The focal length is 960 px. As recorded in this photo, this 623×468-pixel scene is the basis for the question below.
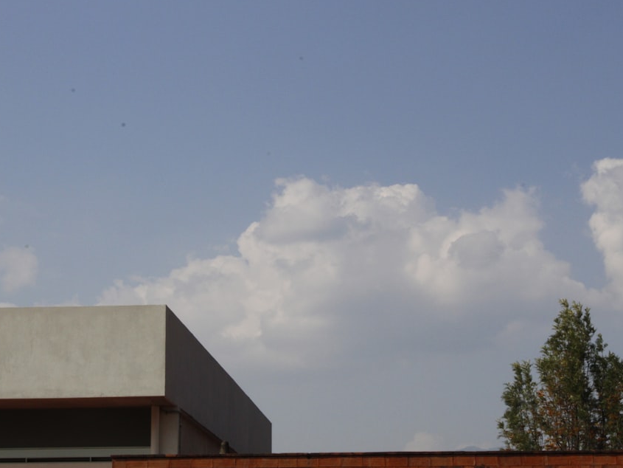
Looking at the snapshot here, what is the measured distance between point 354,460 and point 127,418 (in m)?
7.34

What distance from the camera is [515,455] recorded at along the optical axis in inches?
620

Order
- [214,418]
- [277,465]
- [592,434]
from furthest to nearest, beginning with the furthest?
[592,434]
[214,418]
[277,465]

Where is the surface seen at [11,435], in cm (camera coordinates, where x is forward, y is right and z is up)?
(2140, -668, -447)

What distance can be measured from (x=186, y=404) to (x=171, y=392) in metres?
1.74

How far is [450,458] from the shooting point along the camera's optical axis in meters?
15.9

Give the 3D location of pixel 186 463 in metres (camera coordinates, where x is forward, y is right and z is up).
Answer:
(16.13, -2.10, -3.84)

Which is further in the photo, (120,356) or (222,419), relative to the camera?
(222,419)

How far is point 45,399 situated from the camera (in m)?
19.9

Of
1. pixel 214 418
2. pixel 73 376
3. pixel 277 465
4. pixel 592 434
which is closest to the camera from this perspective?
pixel 277 465

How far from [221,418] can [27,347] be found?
8875 millimetres

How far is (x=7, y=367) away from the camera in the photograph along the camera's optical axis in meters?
19.9

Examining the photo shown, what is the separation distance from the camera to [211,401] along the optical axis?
85.1 feet

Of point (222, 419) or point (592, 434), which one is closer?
point (222, 419)

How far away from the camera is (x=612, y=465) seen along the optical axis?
15.8 meters

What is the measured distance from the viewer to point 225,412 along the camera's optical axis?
93.7 ft

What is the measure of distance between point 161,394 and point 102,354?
5.04 ft

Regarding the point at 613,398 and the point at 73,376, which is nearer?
the point at 73,376

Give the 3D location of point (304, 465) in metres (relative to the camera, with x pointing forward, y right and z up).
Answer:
(15.98, -0.12, -3.83)

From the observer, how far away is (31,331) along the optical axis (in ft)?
66.1

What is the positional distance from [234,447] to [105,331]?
37.7ft

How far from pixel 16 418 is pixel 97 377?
285cm

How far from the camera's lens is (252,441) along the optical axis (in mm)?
34750
